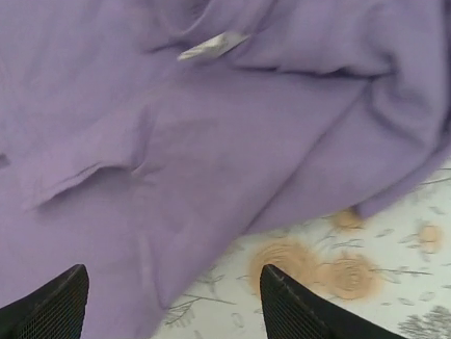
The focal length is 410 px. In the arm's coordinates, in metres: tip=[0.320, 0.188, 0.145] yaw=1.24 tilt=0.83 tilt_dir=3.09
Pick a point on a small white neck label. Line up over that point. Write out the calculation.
Small white neck label: at (203, 45)
Where the gripper would land: (224, 240)
Offset right in the picture ≈ -0.013 m
Offset up in the picture ≈ 0.114 m
Picture right, in the arm's axes = (cos(yaw), sin(yaw)) = (cos(1.24), sin(1.24)) = (0.325, 0.946)
Picture up, in the arm's axes = (-sin(yaw), cos(yaw)) = (-0.946, 0.325)
Move = offset right × picture right + offset up × picture up = -0.013 × (0.325, 0.946) + 0.114 × (-0.946, 0.325) = (-0.112, 0.025) m
Target = tip + move = (0.320, 0.188) + (-0.112, 0.025) = (0.208, 0.213) m
Length of the move = √((-0.112)² + 0.025²) = 0.115 m
Lined up already (within 0.02 m)? 0.115 ≥ 0.02, so no
